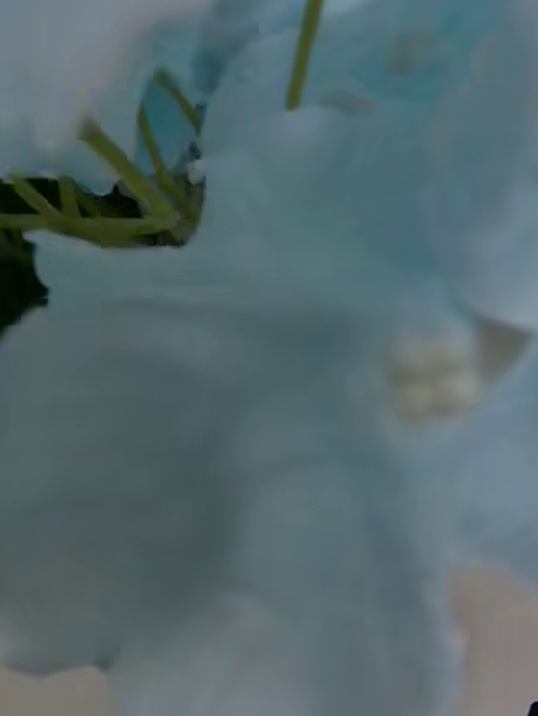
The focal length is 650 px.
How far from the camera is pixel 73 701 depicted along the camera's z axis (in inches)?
5.35

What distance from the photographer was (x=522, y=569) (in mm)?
127

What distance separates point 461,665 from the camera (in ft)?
0.419

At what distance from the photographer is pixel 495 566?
0.419 feet
